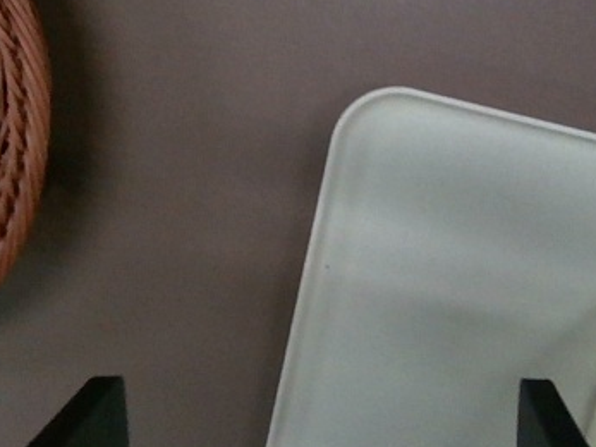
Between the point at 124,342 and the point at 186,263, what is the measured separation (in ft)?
0.211

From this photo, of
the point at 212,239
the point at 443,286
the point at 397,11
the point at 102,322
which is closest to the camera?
the point at 397,11

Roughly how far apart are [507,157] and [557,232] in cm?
4.7

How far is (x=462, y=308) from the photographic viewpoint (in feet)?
1.155

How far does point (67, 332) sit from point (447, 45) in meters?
0.272

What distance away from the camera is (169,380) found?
1.333 ft

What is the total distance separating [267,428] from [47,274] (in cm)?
15.5

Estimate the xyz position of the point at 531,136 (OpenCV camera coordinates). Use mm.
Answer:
(116, -43, 319)

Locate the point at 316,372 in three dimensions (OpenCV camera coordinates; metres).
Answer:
(0.012, 0.082, 0.381)

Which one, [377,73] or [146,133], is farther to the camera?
[146,133]

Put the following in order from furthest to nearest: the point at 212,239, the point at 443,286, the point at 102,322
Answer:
1. the point at 102,322
2. the point at 212,239
3. the point at 443,286

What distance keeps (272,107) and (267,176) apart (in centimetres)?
3.7

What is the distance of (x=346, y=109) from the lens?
33.8 cm

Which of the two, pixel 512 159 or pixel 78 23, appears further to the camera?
pixel 78 23

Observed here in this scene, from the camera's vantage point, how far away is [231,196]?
0.366 metres

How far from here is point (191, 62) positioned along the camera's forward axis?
0.351 m

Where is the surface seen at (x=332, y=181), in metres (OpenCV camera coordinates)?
(0.018, -0.022, 0.346)

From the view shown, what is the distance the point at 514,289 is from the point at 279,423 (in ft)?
0.505

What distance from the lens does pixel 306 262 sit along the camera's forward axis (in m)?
0.357

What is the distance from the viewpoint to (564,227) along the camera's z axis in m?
0.328

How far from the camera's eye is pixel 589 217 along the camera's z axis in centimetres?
32.3

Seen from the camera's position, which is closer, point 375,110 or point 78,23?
point 375,110

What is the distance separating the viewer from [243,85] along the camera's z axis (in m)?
0.348
